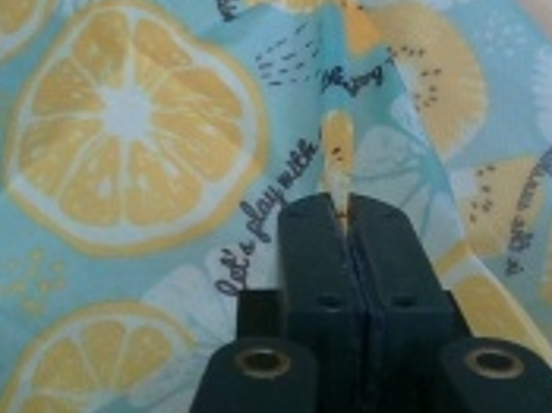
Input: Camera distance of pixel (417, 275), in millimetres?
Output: 87 millimetres
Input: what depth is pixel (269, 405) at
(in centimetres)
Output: 6.4 centimetres
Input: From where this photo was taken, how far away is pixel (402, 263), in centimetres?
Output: 8.9 centimetres
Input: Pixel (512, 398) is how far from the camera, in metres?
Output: 0.064 metres
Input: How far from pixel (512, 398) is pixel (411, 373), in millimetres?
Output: 17 millimetres
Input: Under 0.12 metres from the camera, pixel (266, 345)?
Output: yes
